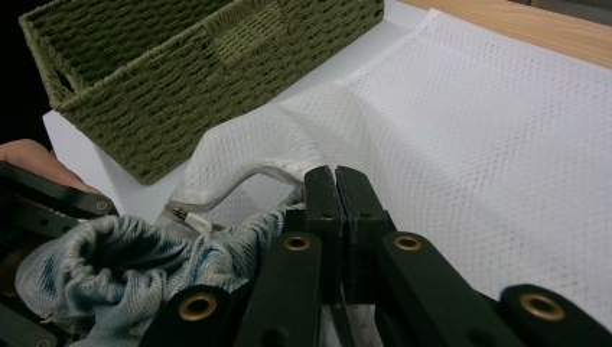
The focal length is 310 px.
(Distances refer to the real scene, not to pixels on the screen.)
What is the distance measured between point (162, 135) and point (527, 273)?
33.8cm

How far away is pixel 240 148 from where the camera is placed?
19.1 centimetres

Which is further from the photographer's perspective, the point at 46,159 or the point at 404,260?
the point at 46,159

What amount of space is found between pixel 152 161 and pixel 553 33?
0.477m

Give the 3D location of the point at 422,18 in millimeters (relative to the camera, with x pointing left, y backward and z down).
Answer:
(-152, -406, -202)

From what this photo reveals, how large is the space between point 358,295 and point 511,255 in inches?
7.95

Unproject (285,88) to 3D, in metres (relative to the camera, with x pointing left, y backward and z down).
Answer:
(0.025, -0.384, -0.103)

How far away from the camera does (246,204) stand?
286mm

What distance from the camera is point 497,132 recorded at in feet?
0.935

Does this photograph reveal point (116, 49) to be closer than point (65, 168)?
No

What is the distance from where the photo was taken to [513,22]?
39.0cm

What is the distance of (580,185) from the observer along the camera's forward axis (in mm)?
241

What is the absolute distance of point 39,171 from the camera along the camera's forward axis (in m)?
0.160

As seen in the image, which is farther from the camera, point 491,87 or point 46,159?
point 491,87

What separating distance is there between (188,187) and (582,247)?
0.270 metres

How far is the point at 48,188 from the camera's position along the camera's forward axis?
14.9cm

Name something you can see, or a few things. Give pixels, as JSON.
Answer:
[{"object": "grey zipper", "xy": [225, 193]}]

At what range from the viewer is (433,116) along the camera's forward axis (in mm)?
311
